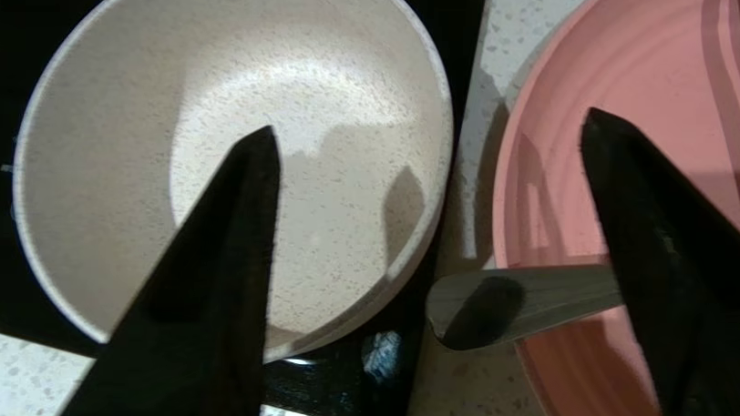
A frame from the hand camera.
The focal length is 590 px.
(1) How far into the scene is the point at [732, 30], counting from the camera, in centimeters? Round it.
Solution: 19cm
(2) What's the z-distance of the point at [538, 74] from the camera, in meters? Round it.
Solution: 0.18m
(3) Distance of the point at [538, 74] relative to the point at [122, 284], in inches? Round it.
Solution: 5in
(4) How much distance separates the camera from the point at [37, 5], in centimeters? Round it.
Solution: 26cm
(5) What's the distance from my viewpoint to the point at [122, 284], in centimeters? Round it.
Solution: 18cm
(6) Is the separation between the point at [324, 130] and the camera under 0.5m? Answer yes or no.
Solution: Yes
